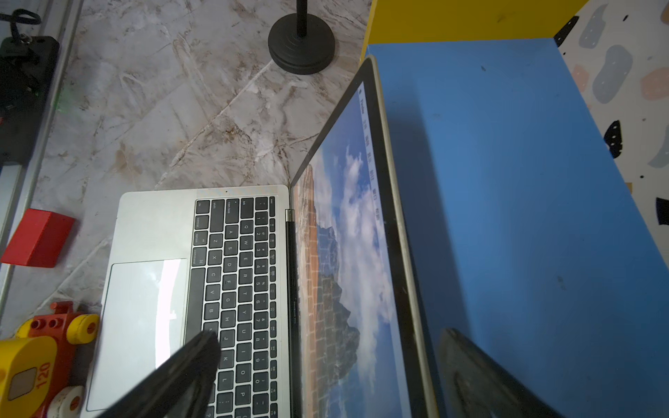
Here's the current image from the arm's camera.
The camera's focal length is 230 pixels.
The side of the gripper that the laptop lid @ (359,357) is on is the right.
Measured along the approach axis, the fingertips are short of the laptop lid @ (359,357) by 1 in.
